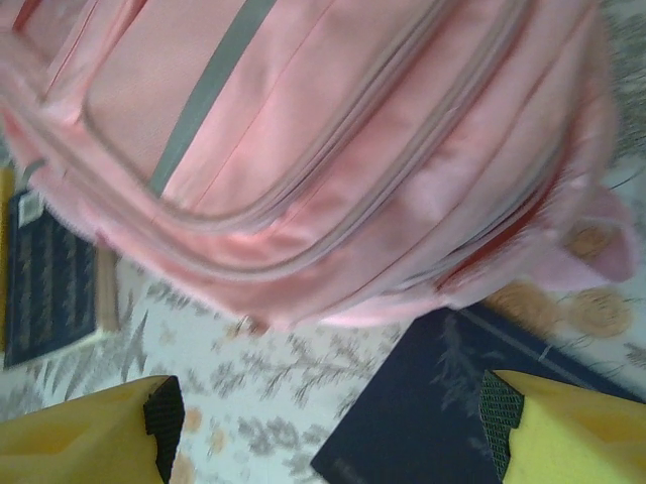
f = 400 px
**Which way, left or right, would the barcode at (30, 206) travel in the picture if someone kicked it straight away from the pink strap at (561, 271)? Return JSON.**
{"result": "left"}

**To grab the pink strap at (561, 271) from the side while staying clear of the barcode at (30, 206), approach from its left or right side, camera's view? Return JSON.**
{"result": "right"}

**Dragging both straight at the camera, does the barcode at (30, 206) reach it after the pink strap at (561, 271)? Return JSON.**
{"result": "yes"}

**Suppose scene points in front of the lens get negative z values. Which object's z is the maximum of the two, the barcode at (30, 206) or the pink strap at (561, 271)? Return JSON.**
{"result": "the pink strap"}

